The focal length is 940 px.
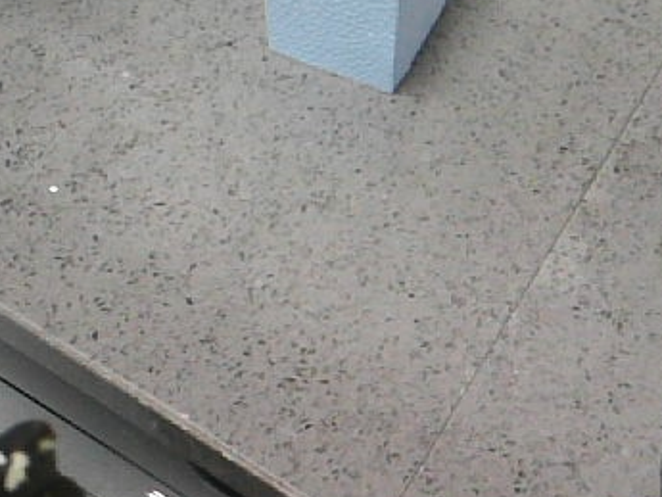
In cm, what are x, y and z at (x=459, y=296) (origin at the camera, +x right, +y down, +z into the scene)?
(4.7, 1.8, 34.8)

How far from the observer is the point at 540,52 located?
41.1 cm

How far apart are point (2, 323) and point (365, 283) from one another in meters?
0.136

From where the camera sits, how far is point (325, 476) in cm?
31.3

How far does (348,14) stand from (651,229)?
0.474 feet

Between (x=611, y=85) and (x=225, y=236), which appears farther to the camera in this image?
(x=611, y=85)

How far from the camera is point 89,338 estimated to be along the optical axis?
34.1 cm

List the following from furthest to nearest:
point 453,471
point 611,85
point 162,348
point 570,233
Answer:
point 611,85
point 570,233
point 162,348
point 453,471

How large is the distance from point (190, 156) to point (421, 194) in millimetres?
94

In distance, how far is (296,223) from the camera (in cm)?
36.5

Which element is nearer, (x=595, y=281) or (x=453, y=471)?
(x=453, y=471)

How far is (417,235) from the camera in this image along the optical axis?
362 mm

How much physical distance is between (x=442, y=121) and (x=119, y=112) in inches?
5.29

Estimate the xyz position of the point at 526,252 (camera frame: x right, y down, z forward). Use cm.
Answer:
(7.4, 0.1, 35.7)

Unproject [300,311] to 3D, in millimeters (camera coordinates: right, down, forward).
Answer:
(-11, 23, 345)

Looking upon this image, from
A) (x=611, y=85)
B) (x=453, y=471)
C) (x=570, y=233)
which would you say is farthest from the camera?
(x=611, y=85)

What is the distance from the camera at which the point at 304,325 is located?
0.343 meters

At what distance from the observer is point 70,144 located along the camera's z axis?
386 millimetres

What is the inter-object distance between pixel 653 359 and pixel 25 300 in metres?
0.227

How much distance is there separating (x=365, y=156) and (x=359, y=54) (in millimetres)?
43

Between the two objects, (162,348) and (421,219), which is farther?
(421,219)

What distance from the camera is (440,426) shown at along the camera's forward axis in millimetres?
322

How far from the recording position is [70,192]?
37.3 cm
